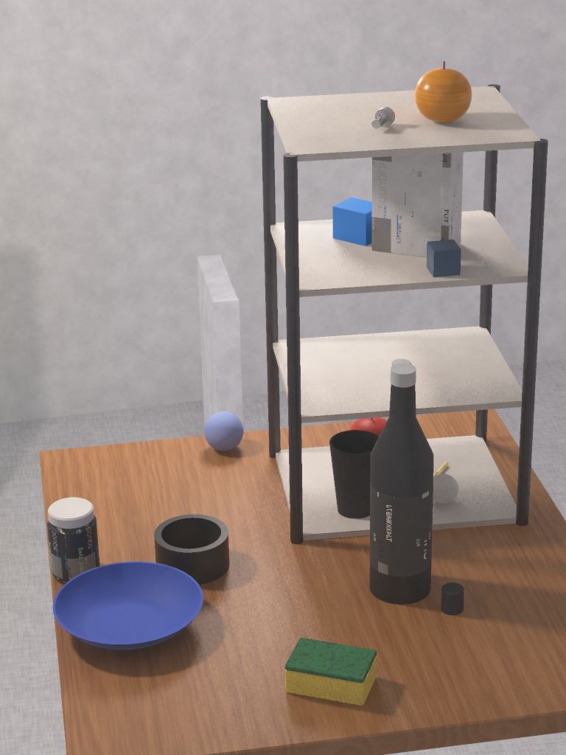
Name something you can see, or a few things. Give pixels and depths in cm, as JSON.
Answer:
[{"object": "sponge", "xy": [331, 671], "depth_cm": 188.2}, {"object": "bowl", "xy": [127, 604], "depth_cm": 207.0}]

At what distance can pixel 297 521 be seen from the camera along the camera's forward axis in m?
2.184

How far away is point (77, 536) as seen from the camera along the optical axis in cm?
208.9

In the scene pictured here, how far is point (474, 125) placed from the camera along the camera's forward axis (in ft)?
6.785

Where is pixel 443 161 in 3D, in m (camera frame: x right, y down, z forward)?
(0.197, -0.265, 2.081)

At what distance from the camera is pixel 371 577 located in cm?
208.5

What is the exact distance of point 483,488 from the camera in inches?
90.75

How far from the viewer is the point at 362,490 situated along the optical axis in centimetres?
221.5

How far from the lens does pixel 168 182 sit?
4389 millimetres

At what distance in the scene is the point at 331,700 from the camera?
6.210ft

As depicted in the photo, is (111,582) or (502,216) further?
(502,216)

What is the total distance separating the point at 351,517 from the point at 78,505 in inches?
14.54

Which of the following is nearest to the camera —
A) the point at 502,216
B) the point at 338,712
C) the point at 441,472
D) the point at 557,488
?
the point at 338,712

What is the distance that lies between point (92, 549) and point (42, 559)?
1871 mm

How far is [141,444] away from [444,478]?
469mm

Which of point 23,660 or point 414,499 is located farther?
point 23,660

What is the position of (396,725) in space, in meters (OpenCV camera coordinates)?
(0.124, 0.381, 1.852)

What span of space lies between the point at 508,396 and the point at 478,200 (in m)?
2.496
